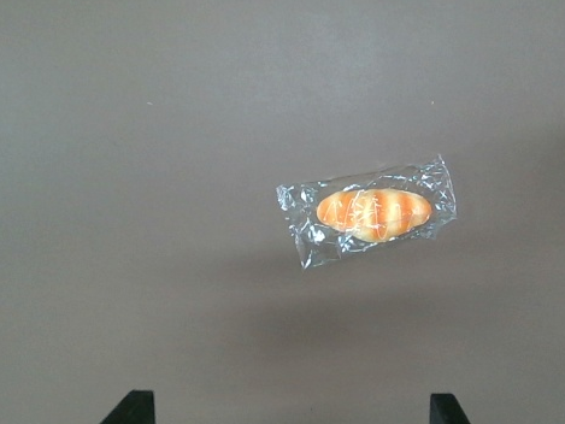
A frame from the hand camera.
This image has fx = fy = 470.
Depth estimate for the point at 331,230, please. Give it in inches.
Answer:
21.3 inches or so.
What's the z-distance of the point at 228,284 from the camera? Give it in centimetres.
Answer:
Estimated at 57.1 centimetres.
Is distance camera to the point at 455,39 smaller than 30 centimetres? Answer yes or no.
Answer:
No
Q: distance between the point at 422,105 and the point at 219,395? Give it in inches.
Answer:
Looks like 17.0 inches.
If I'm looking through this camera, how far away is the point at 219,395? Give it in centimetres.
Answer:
Looks like 59.0 centimetres.
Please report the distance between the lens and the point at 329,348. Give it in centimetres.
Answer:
56.7 centimetres, roughly.
